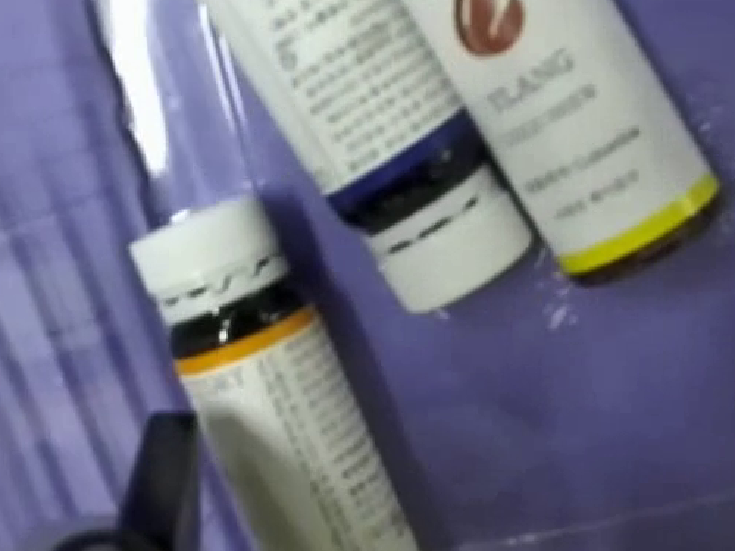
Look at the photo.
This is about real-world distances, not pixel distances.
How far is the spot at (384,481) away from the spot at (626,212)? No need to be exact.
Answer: 56mm
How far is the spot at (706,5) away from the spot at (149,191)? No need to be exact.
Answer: 92mm
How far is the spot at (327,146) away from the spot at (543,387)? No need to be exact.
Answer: 57mm
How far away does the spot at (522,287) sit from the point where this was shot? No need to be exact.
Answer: 177mm
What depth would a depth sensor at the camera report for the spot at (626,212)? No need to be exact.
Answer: 152mm
